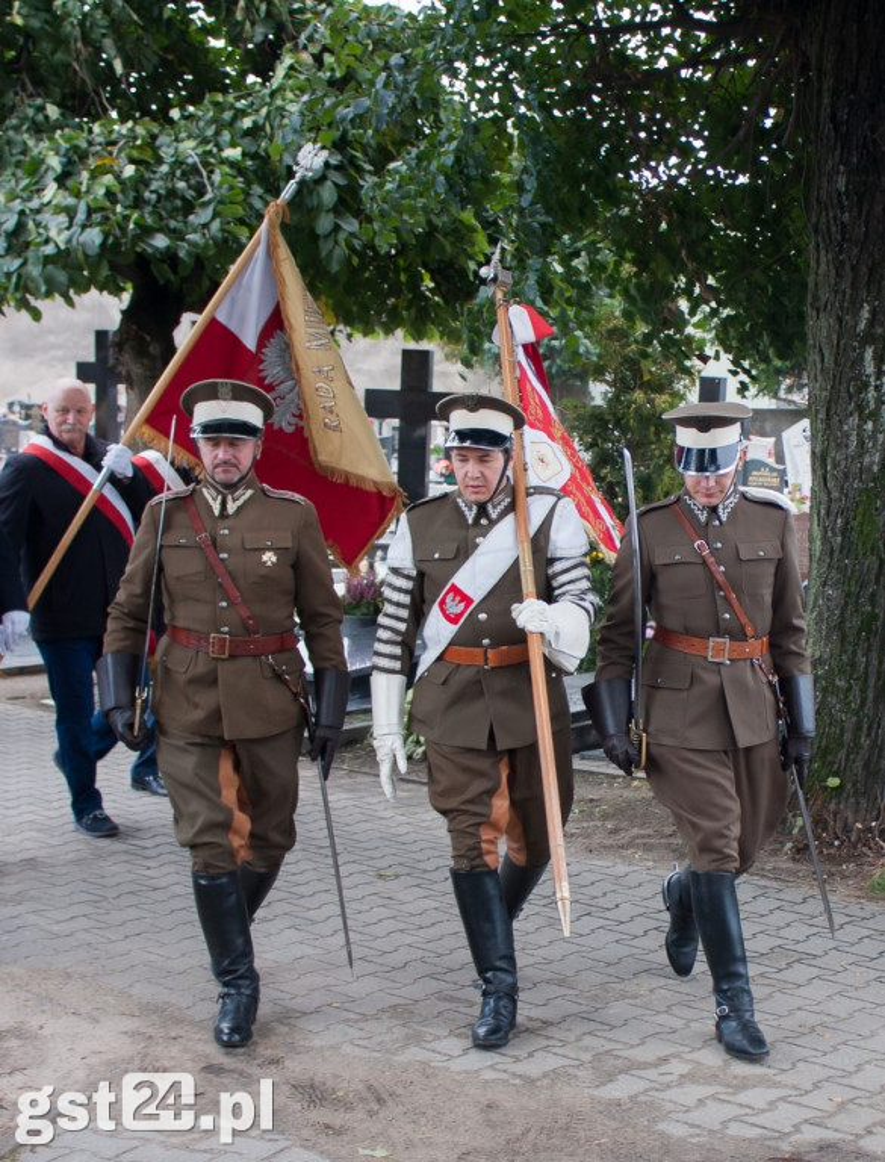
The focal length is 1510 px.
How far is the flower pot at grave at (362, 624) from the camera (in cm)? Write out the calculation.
Edges: (342, 624), (376, 624)
True span ~ 24.0 cm
Apparent span = 376 - 342 = 34 px
Distance from the camera = focal length * true span / apparent span = 1510 * 24.0 / 34 = 1065.9 cm
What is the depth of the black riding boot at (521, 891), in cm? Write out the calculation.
Edges: (543, 866), (512, 921)
True span ~ 21.2 cm
Apparent span = sqrt((543 - 512)**2 + (921 - 866)**2) = 63 px
Distance from the camera = focal length * true span / apparent span = 1510 * 21.2 / 63 = 508.1 cm
